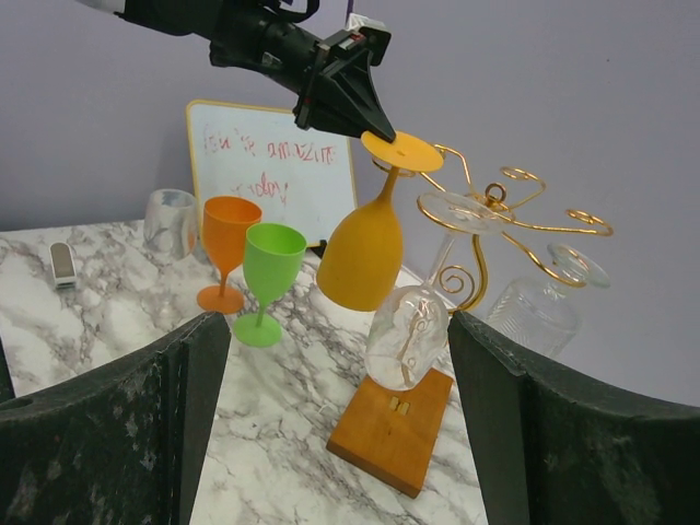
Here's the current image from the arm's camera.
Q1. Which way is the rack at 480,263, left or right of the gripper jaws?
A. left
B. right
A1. B.

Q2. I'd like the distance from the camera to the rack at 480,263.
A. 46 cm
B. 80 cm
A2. A.

